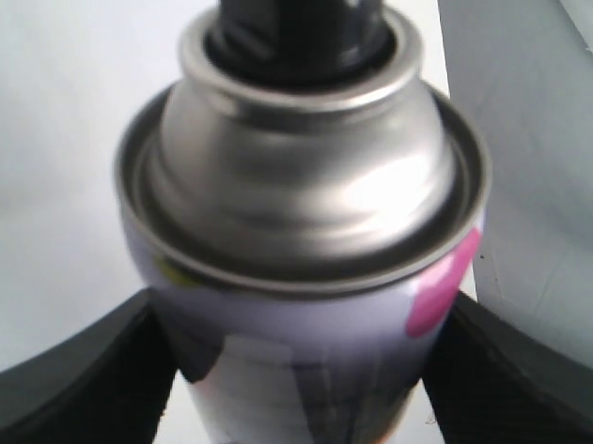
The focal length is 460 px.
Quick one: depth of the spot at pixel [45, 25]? 183 mm
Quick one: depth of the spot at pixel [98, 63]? 199 mm
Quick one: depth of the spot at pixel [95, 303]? 204 mm
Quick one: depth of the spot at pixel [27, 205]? 182 mm
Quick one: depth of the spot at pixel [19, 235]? 181 mm
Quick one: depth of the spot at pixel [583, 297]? 745 mm
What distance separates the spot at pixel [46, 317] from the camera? 190 mm
